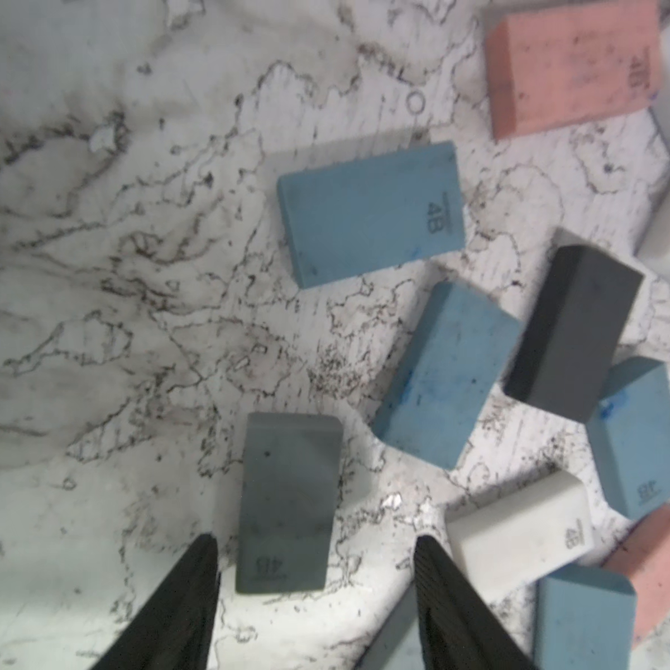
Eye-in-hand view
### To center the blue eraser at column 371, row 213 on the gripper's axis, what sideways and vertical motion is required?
Right: 1.4 cm, up: 7.3 cm.

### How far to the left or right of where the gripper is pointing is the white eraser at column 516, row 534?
Right: 6.0 cm.

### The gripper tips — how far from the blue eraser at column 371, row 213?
About 8.0 cm.

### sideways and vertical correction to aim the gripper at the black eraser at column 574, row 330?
Right: 7.2 cm, up: 4.4 cm.

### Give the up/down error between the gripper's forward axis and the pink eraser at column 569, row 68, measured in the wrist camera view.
Up: 10.2 cm.

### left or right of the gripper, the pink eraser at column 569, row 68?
Right.

